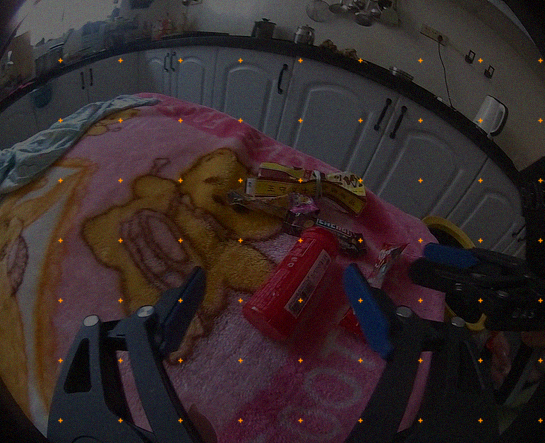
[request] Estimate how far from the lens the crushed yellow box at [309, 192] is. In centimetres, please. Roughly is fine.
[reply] It's 22 centimetres away.
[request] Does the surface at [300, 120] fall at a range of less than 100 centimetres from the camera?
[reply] Yep
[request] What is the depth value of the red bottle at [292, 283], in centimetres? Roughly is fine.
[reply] That's 13 centimetres.
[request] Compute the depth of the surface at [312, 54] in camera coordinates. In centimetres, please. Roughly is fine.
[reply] That's 56 centimetres.
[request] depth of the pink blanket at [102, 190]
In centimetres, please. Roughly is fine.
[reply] 18 centimetres, roughly.
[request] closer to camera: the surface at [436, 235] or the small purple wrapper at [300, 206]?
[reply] The small purple wrapper at [300, 206] sits closer.
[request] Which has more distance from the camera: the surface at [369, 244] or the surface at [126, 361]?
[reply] The more distant is the surface at [369, 244].
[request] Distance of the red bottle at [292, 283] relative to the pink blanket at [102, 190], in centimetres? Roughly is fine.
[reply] Approximately 22 centimetres.
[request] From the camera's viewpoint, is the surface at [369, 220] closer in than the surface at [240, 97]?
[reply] Yep
